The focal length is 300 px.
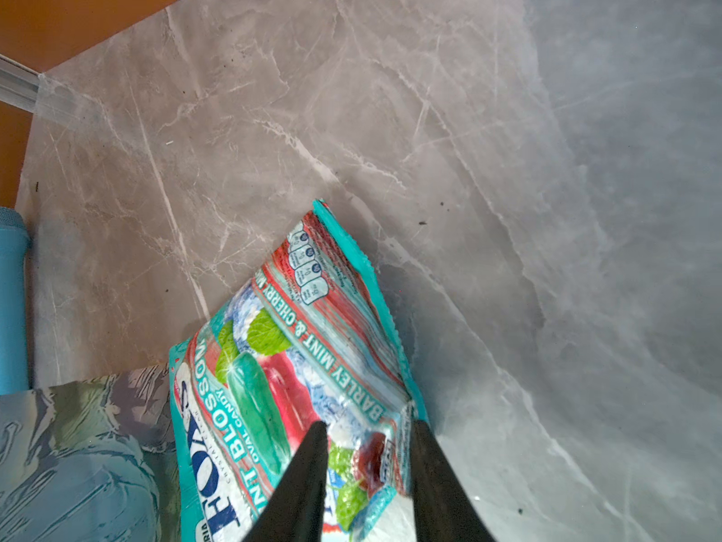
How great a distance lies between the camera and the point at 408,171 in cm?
15.1

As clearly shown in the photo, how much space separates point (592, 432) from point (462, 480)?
0.052 meters

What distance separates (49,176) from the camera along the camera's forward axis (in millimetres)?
375

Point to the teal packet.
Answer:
[282,357]

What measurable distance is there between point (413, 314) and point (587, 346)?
67mm

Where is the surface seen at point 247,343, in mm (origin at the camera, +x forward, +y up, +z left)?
(140, -30, 51)

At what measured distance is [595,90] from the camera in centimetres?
11.7

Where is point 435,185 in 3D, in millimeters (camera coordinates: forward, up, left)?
(144, 38, -36)

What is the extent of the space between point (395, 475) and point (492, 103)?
150 mm

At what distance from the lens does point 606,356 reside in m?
0.108

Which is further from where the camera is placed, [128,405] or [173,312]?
[173,312]

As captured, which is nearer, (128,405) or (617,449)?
(617,449)

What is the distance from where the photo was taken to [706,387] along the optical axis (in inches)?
3.75

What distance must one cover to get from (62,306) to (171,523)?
259 mm

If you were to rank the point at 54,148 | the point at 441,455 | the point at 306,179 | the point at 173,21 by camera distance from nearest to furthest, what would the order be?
the point at 441,455 → the point at 306,179 → the point at 173,21 → the point at 54,148

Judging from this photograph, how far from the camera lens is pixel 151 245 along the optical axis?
0.253 metres

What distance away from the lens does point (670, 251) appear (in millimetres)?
102

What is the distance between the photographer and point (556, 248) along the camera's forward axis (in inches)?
4.64
